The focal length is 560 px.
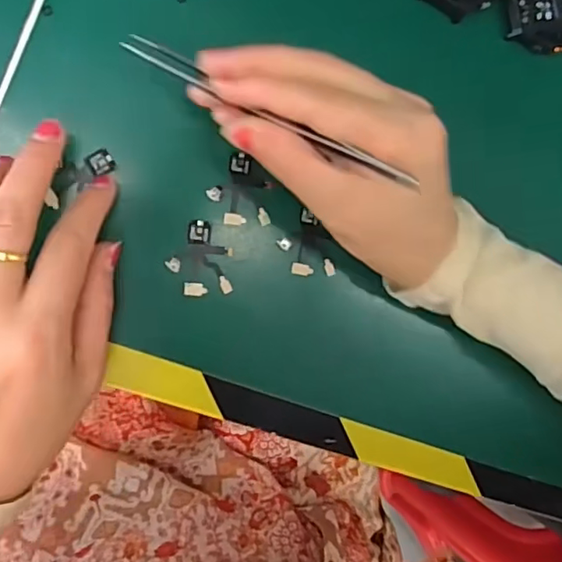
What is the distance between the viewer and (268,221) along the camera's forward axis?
0.904ft

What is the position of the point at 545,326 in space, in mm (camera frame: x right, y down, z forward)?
(120, 19, 266)

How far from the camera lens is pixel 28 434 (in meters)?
0.216

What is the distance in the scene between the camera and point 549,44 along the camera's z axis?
29.9cm

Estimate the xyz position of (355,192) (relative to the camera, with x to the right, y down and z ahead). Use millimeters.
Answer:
(29, -36, 218)

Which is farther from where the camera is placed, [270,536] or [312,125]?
[270,536]

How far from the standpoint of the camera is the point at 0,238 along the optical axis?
19.8 centimetres

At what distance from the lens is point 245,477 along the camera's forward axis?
441 mm

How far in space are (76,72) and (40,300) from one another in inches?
4.44

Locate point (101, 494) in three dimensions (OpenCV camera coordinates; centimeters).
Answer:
(-13.3, 15.3, 42.5)

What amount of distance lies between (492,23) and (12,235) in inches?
10.51

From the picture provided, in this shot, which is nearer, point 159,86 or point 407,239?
point 407,239

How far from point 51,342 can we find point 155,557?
0.239 m

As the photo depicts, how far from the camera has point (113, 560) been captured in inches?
15.17

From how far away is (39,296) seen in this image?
0.204m

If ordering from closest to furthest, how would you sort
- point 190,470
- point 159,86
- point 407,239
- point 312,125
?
point 312,125 < point 407,239 < point 159,86 < point 190,470

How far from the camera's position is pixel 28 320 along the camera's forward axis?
20.0cm

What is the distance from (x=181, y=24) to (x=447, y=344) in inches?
8.77

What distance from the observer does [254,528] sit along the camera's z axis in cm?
41.9

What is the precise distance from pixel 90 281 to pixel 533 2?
278 mm

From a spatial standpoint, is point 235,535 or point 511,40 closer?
point 511,40

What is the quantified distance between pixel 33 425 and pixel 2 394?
0.067ft

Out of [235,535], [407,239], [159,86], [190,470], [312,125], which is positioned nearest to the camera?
[312,125]
